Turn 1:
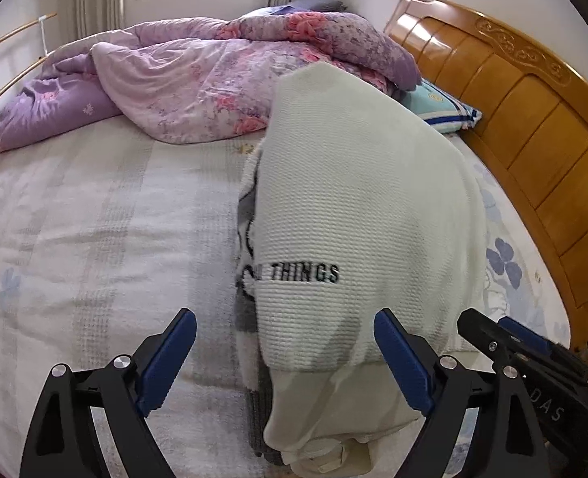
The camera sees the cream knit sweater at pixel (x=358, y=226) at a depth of 5 inches.
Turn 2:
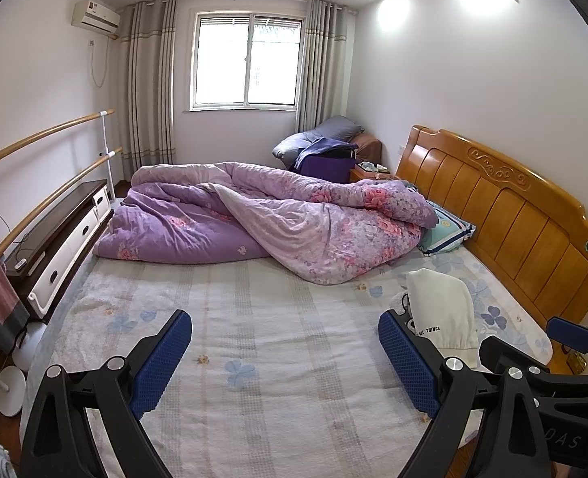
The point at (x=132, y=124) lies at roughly 95 inches from the camera.
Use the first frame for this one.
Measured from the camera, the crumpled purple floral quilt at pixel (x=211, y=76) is 19 inches away.
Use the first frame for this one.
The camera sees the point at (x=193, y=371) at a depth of 10 inches.
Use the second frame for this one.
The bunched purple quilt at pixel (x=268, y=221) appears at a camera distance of 40 inches.
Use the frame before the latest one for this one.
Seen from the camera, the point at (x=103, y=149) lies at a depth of 16 inches.
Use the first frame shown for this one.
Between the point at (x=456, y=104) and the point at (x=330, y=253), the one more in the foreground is the point at (x=330, y=253).
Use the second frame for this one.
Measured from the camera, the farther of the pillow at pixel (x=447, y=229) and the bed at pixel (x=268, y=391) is the pillow.
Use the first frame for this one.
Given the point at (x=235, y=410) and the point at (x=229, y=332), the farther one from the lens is the point at (x=229, y=332).
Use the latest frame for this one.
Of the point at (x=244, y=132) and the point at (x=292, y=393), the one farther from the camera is the point at (x=244, y=132).
